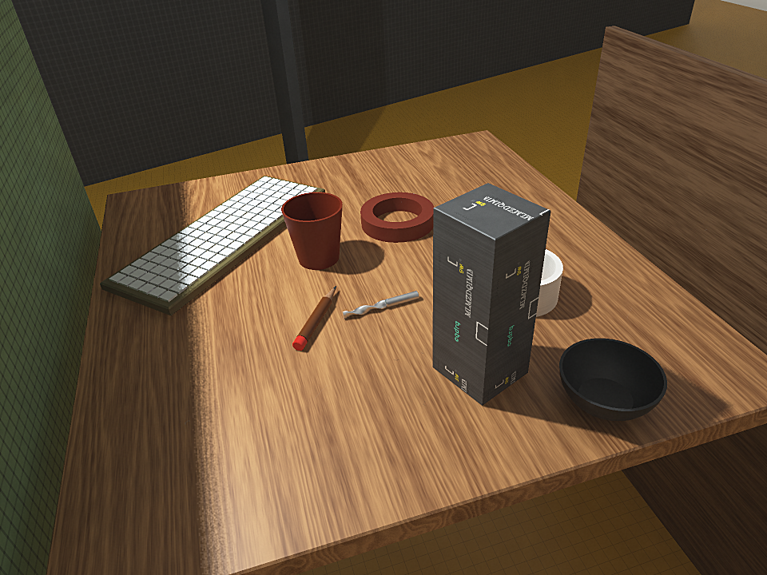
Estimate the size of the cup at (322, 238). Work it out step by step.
True span ≈ 10.8 cm
Endpoints: (307, 193), (331, 265)
Span in pixels = √((331 − 307)² + (265 − 193)²) = 76 px
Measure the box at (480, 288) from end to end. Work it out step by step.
True span ≈ 21.6 cm
Endpoints: (466, 393), (495, 186)
Span in pixels = √((495 − 466)² + (393 − 186)²) = 209 px
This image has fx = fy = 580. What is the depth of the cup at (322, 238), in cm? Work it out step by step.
Distance from the camera = focal length × true span ÷ span in pixels = 580 × 10.8 ÷ 76 = 82.4 cm
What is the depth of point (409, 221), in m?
0.86
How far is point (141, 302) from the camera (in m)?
0.76
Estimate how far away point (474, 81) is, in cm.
390.3
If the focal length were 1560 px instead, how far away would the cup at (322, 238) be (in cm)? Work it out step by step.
Distance from the camera = focal length × true span ÷ span in pixels = 1560 × 10.8 ÷ 76 = 221.7 cm
